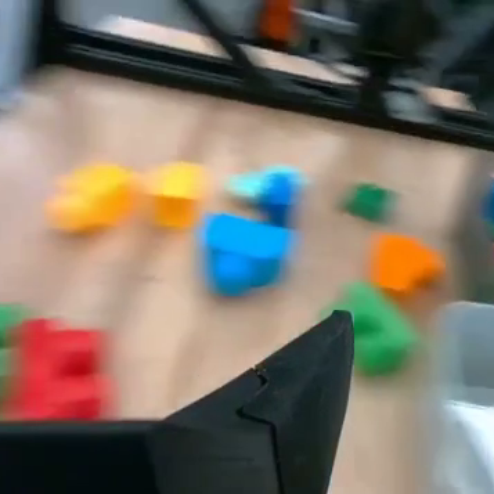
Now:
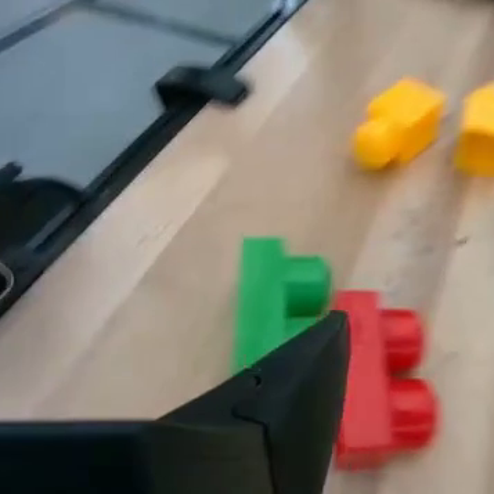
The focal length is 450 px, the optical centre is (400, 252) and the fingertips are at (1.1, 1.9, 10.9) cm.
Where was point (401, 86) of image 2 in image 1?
[99, 168]
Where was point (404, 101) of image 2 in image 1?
[100, 179]
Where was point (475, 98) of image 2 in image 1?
[164, 172]
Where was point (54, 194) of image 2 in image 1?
out of view
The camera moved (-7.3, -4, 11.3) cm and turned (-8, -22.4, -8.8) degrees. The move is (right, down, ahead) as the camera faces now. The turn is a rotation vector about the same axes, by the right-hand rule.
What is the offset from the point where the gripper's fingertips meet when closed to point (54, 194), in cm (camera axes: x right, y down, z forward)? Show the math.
Match in image 1: out of view, so can't triangulate
Estimated depth: about 22.8 cm
Right of the camera: about -17.8 cm
Down from the camera: about -3.0 cm
Offset = (right, down, depth) - fingertips = (-17.8, -3.0, 22.8) - (1.1, 1.9, 10.9) = (-18.9, -4.9, 11.9) cm
Between the fingers? no
